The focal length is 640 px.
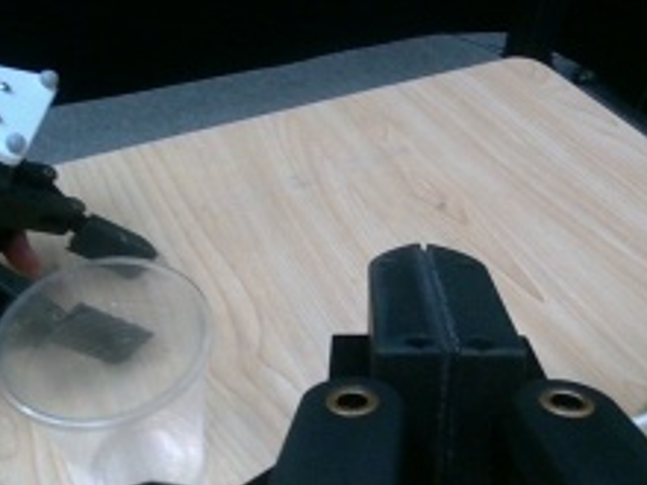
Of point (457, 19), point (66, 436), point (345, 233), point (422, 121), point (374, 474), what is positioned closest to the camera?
point (374, 474)

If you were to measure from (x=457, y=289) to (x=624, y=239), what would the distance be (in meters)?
0.359

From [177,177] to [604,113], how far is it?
344 mm

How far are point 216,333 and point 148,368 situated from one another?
92 millimetres

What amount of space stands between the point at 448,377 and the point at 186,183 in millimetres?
365

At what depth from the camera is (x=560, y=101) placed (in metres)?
0.527

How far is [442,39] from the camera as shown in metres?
1.724

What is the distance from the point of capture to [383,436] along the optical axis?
0.066 meters

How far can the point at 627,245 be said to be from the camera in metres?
0.404

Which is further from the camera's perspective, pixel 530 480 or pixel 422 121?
pixel 422 121

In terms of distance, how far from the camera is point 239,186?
1.395 feet

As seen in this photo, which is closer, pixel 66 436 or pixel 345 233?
pixel 66 436

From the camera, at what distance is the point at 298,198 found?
420 millimetres

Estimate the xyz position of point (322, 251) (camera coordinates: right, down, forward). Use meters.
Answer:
(0.000, 0.006, 0.385)

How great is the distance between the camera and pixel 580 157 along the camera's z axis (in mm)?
471

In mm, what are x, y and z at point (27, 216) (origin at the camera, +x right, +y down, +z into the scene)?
(-141, -12, 315)

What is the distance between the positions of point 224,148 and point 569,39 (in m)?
1.367

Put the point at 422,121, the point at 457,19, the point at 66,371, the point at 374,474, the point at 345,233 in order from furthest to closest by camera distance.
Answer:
1. the point at 457,19
2. the point at 422,121
3. the point at 345,233
4. the point at 66,371
5. the point at 374,474

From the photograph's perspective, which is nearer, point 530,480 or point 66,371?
point 530,480

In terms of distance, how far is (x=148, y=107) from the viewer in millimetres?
1410

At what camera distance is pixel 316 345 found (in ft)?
1.092

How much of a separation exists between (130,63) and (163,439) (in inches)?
49.18

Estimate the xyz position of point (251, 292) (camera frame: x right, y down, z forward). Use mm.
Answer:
(-40, 28, 359)
